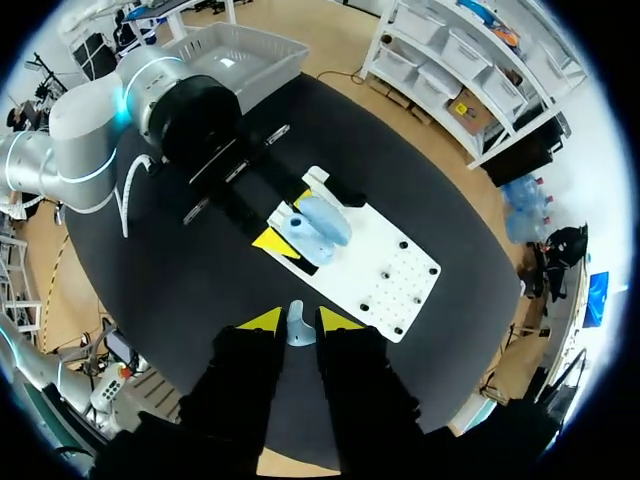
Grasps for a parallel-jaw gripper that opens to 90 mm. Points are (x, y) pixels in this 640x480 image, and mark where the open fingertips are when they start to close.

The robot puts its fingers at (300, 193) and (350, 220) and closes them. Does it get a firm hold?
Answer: No

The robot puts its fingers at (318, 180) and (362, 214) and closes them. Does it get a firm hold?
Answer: Yes

